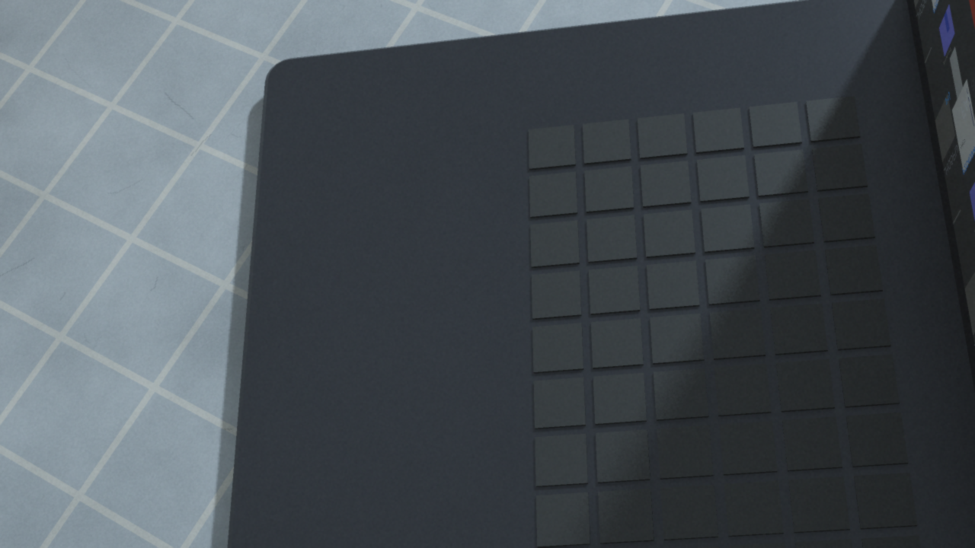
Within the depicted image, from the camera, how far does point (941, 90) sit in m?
0.454

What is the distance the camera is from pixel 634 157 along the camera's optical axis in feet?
1.594

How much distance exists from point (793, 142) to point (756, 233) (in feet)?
0.117

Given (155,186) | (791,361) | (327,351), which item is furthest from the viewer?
(155,186)

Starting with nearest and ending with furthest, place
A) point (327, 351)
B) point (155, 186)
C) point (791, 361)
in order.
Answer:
1. point (791, 361)
2. point (327, 351)
3. point (155, 186)

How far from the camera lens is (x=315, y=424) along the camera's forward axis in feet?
1.516

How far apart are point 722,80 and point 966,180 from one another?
0.319ft

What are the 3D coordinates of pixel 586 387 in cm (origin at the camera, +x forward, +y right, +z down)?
(45.1, 3.1, 3.6)

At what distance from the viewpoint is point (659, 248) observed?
1.533 ft

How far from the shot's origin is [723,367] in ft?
1.458

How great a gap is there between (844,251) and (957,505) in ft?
0.289

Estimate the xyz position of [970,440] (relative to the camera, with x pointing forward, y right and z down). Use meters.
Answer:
(0.421, 0.143, 0.049)

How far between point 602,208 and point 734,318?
0.196ft

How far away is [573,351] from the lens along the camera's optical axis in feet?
1.497

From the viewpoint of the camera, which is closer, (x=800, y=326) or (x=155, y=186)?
(x=800, y=326)

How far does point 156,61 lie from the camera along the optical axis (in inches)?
21.99

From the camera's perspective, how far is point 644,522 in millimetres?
427

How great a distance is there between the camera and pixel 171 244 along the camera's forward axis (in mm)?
518

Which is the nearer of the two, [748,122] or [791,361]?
[791,361]

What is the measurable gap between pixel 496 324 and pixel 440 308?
20mm

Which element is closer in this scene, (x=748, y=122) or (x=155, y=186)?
(x=748, y=122)

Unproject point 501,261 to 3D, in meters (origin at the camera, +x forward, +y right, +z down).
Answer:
(0.477, 0.005, -0.004)

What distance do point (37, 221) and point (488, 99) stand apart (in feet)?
0.577
